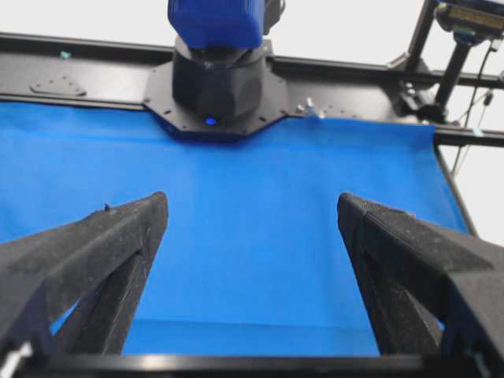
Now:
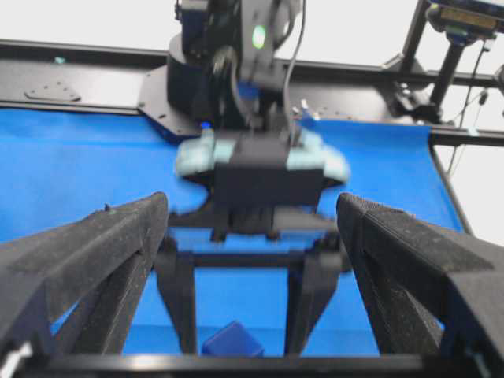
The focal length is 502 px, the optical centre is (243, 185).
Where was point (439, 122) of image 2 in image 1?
[444, 122]
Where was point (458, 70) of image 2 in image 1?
[464, 70]
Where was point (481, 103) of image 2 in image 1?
[486, 104]
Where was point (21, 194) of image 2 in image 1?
[26, 188]
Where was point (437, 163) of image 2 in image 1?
[441, 163]
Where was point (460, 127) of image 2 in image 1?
[465, 127]
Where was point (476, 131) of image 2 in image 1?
[481, 132]
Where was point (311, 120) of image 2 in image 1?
[316, 118]
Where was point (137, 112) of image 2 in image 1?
[143, 107]
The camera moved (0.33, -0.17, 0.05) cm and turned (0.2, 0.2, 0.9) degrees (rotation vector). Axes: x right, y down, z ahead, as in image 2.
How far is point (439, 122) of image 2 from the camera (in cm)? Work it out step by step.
In image 1: (444, 122)
Lens distortion: small
Without the rotation = (444, 122) rotated by (-0.2, -0.2, -0.9) degrees = (441, 121)
Shift in x = 441 − 439 = 2 px, too small to triangulate
Estimated depth ≈ 75.2 cm
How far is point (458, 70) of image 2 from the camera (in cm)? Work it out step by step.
In image 1: (464, 70)
Lens distortion: small
Without the rotation = (464, 70) rotated by (-0.2, -0.2, -0.9) degrees = (460, 69)
Shift in x = 460 − 458 = 2 px, too small to triangulate
Estimated depth ≈ 86.2 cm
